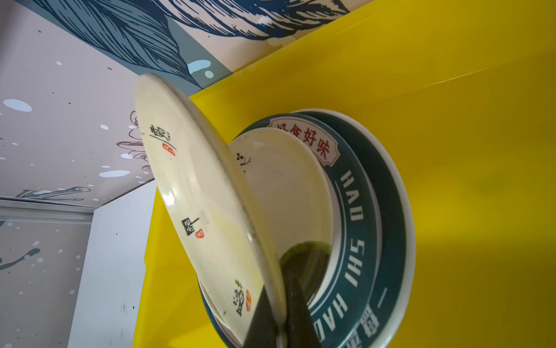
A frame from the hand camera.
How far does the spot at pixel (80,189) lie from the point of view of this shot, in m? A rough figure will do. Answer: I'd estimate 0.49 m.
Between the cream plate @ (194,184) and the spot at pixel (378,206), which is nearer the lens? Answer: The spot at pixel (378,206) is nearer.
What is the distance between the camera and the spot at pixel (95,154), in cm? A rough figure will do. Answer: 37 cm.
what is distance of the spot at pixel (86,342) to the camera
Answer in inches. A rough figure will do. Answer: Roughly 17 in from the viewpoint.
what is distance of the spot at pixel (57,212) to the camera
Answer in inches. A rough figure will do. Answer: It's about 22 in away.
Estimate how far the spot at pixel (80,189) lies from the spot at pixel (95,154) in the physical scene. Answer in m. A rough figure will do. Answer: I get 0.19 m.
